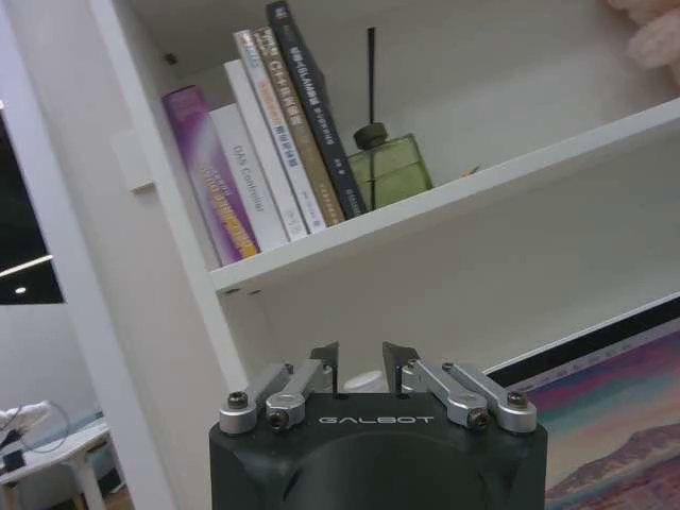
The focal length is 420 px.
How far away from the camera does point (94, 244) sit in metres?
0.61

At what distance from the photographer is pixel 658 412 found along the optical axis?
24.5cm

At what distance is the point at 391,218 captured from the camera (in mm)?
379

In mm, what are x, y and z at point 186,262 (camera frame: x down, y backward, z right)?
(3, -367, -135)

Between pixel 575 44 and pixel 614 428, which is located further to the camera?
pixel 575 44

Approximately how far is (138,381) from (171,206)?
13.39 inches

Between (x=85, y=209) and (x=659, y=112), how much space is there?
28.32 inches

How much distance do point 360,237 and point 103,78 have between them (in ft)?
1.69

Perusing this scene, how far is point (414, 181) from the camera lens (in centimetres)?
49.3

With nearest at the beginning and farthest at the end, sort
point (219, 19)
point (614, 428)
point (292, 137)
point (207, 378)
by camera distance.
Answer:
point (614, 428), point (292, 137), point (219, 19), point (207, 378)

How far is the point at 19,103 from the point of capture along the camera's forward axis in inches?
23.91

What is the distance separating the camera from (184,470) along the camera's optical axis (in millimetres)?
585

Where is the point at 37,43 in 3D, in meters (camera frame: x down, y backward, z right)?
(-0.327, -0.629, -0.456)

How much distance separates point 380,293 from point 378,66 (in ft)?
1.15

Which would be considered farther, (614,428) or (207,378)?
(207,378)

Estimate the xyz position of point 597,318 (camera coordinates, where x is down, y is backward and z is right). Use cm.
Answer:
(8.8, -61.6, 38.6)

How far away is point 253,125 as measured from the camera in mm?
434

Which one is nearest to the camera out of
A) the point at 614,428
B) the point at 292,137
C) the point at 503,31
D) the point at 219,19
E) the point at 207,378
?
the point at 614,428

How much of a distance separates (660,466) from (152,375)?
57.8cm

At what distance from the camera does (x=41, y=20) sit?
63.3 cm

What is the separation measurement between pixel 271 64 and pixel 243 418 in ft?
1.34

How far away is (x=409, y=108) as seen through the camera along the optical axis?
63.7cm
